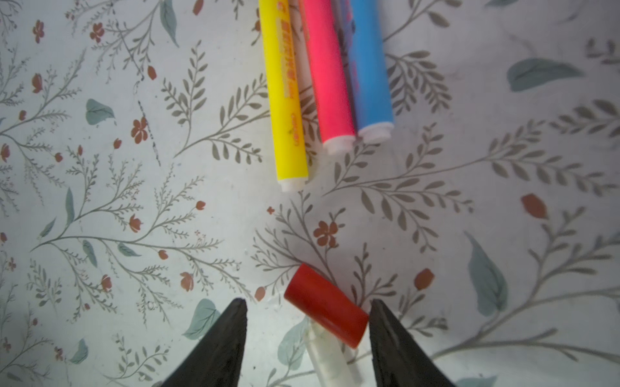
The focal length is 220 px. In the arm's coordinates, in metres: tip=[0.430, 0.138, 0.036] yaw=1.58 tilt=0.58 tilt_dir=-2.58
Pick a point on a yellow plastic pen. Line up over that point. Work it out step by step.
Yellow plastic pen: pixel (289, 100)
Spot straight below the gripper: (309, 305)
Offset right in the picture ≈ -0.009 m
Offset up in the picture ≈ 0.089 m
Picture right, in the arm's axes = (cos(yaw), sin(yaw)) = (cos(1.58), sin(1.58)) = (-0.009, 1.000)
Picture up, in the arm's axes = (-sin(yaw), cos(yaw)) = (-1.000, -0.009)
Move = offset right × picture right + offset up × picture up = -0.009 × (-0.009, 1.000) + 0.089 × (-1.000, -0.009) = (-0.089, -0.010) m
New position = tip + move = (0.430, 0.138) + (-0.089, -0.010) = (0.341, 0.128) m
Distance to move = √((-0.089)² + (-0.010)²) = 0.090 m
Lined up to begin with (within 0.02 m)? 0.090 ≥ 0.02, so no
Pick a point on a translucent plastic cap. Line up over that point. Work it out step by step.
Translucent plastic cap: pixel (330, 359)
Spot straight below the gripper: (309, 305)
Offset right in the picture ≈ 0.006 m
Offset up in the picture ≈ -0.032 m
Picture right, in the arm's axes = (cos(yaw), sin(yaw)) = (cos(1.58), sin(1.58)) = (-0.009, 1.000)
Picture up, in the arm's axes = (-sin(yaw), cos(yaw)) = (-1.000, -0.009)
Move = offset right × picture right + offset up × picture up = 0.006 × (-0.009, 1.000) + (-0.032) × (-1.000, -0.009) = (0.032, 0.006) m
New position = tip + move = (0.430, 0.138) + (0.032, 0.006) = (0.462, 0.144) m
Distance to move = √(0.032² + 0.006²) = 0.033 m
Lined up to begin with (within 0.02 m)? 0.033 ≥ 0.02, so no
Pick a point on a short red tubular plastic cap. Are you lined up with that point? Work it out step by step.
Short red tubular plastic cap: pixel (327, 304)
Spot straight below the gripper: (309, 305)
Offset right in the picture ≈ 0.007 m
Offset up in the picture ≈ 0.001 m
Picture right, in the arm's axes = (cos(yaw), sin(yaw)) = (cos(1.58), sin(1.58)) = (-0.009, 1.000)
Picture up, in the arm's axes = (-sin(yaw), cos(yaw)) = (-1.000, -0.009)
Move = offset right × picture right + offset up × picture up = 0.007 × (-0.009, 1.000) + 0.001 × (-1.000, -0.009) = (-0.001, 0.007) m
New position = tip + move = (0.430, 0.138) + (-0.001, 0.007) = (0.429, 0.145) m
Distance to move = √((-0.001)² + 0.007²) = 0.007 m
Lined up (within 0.02 m)? 0.007 < 0.02, so yes
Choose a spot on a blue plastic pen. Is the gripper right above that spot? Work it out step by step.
Blue plastic pen: pixel (368, 66)
Spot straight below the gripper: (309, 305)
Offset right in the picture ≈ 0.027 m
Offset up in the picture ≈ 0.097 m
Picture right, in the arm's axes = (cos(yaw), sin(yaw)) = (cos(1.58), sin(1.58)) = (-0.009, 1.000)
Picture up, in the arm's axes = (-sin(yaw), cos(yaw)) = (-1.000, -0.009)
Move = offset right × picture right + offset up × picture up = 0.027 × (-0.009, 1.000) + 0.097 × (-1.000, -0.009) = (-0.097, 0.026) m
New position = tip + move = (0.430, 0.138) + (-0.097, 0.026) = (0.333, 0.164) m
Distance to move = √((-0.097)² + 0.026²) = 0.100 m
Lined up (within 0.02 m)? 0.100 ≥ 0.02, so no
